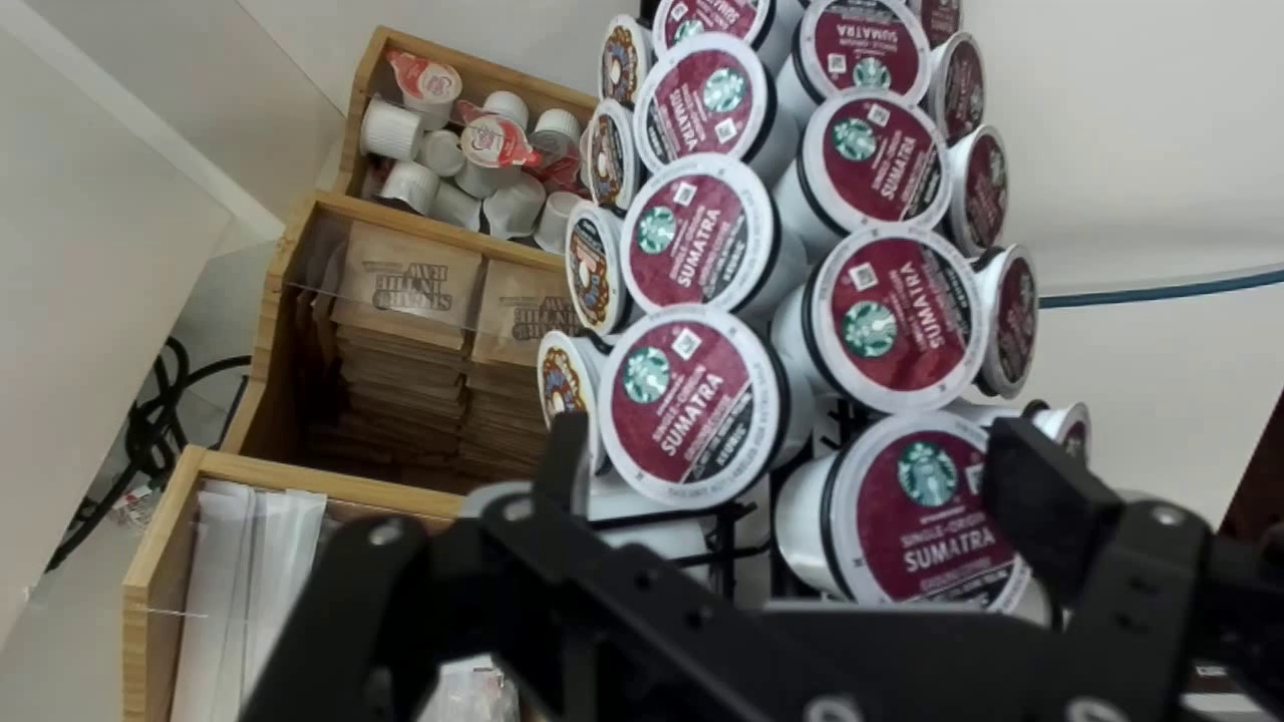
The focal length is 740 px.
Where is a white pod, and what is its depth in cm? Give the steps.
Location: (706, 409)
Edges: (620, 339), (760, 475)
Apparent span = √((760 − 620)² + (475 − 339)²) = 195 px
Physical span ≈ 5.1 cm
Distance = focal length × physical span / apparent span = 740 × 5.1 / 195 = 19.4 cm
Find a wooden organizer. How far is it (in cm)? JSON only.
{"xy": [153, 590], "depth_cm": 25.5}
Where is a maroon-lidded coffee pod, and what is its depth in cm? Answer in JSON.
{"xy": [978, 209], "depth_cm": 22.6}
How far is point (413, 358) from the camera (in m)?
0.380
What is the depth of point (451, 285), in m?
0.366
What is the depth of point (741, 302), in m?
0.190
